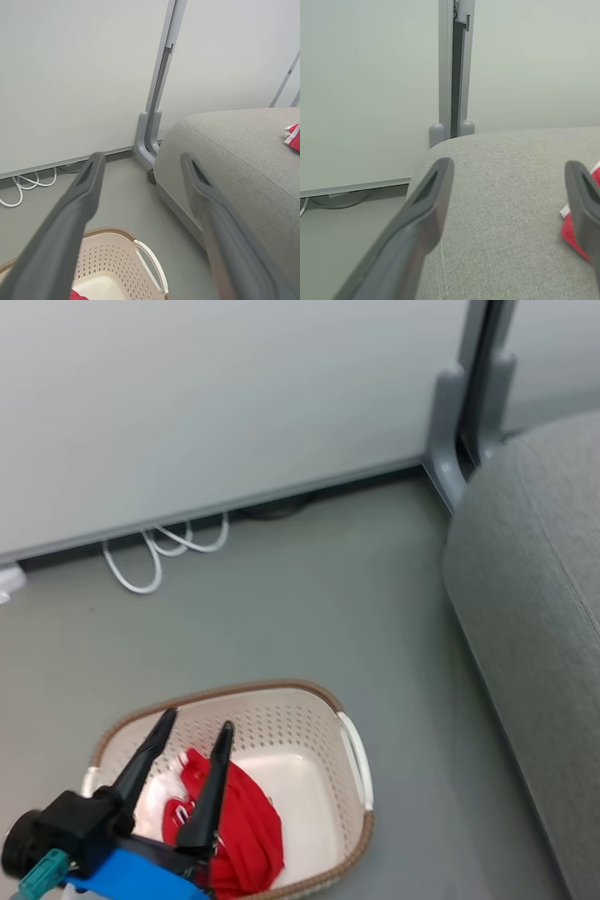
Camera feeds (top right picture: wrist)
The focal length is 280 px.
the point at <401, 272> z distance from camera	2.8 in
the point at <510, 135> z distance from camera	18.5 in
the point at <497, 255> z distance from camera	10.3 in
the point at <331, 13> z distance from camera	22.7 in
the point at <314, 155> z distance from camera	28.7 in
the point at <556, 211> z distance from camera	11.6 in
